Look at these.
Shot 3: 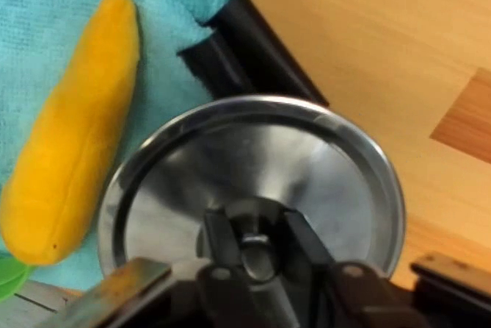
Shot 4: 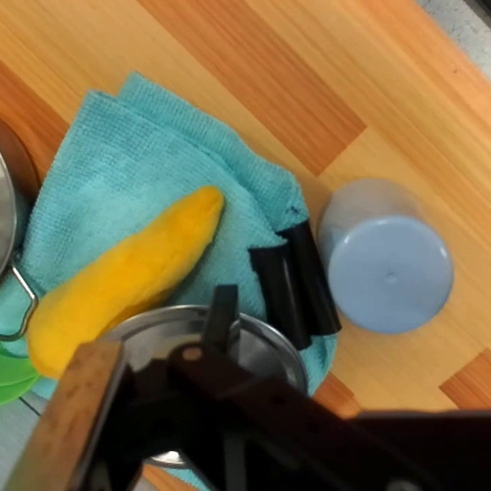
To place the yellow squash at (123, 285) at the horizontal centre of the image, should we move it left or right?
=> right
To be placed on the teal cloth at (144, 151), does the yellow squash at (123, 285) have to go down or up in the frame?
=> up
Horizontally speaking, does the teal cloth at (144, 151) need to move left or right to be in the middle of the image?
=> right
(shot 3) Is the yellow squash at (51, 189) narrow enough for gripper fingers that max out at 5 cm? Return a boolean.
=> True
